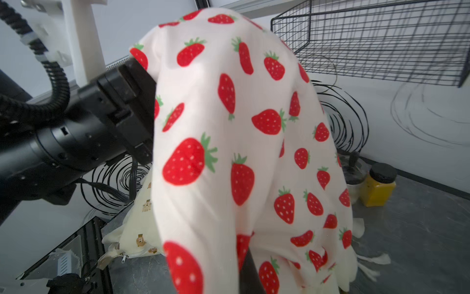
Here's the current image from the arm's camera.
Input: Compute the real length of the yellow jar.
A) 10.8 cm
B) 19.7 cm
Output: A
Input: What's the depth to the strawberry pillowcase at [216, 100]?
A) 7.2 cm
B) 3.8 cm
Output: A
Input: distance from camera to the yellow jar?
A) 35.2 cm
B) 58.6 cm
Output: A
